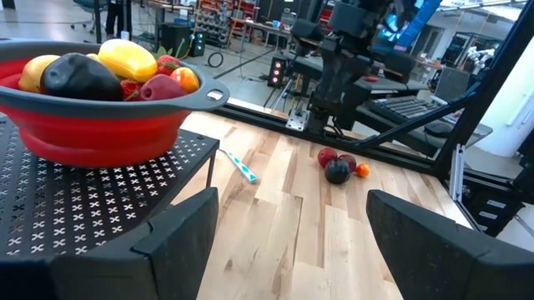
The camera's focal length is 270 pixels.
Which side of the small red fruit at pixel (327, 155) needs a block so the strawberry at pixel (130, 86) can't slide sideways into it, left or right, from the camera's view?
Left.
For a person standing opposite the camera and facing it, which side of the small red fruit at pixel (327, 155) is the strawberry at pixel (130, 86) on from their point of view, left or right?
Right.
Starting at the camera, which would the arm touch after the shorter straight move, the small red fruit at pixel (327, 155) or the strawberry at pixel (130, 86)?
The strawberry.
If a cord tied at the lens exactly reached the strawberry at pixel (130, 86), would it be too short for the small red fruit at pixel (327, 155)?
Yes.
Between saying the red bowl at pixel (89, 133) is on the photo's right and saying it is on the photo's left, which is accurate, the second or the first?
The second.
